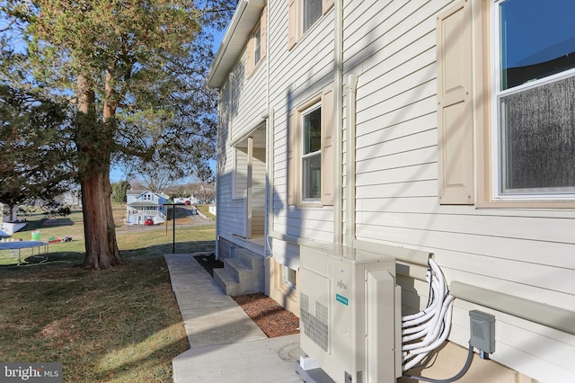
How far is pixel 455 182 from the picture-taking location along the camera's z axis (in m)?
2.43

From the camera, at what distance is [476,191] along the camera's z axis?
2.30 metres

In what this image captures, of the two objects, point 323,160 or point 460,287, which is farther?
point 323,160

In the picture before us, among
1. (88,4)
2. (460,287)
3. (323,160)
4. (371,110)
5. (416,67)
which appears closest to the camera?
(460,287)

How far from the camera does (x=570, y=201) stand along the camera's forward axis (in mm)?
1801

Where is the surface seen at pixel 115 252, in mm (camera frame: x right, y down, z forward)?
(-5065, 1785, 10609)

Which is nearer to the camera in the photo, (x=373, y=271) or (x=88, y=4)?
(x=373, y=271)

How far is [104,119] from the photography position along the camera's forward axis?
368 inches

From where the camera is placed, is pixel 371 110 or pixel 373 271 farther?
pixel 371 110

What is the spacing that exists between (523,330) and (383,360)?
913 mm

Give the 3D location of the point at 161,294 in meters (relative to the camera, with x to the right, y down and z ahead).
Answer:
(-2.38, 1.94, 6.79)

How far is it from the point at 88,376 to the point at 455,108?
4.04 m

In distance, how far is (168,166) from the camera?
1284 cm

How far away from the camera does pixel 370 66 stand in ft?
11.6

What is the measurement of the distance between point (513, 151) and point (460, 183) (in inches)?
14.2

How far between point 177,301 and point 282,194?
256cm

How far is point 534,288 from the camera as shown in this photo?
76.9 inches

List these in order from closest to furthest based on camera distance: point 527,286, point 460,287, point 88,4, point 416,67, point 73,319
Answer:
point 527,286
point 460,287
point 416,67
point 73,319
point 88,4

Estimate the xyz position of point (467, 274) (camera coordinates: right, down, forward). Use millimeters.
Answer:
(1186, 547, 2373)

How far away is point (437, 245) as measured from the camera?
263 cm

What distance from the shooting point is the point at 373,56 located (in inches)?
138

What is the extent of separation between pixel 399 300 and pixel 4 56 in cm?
977

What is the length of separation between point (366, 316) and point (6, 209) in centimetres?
1088
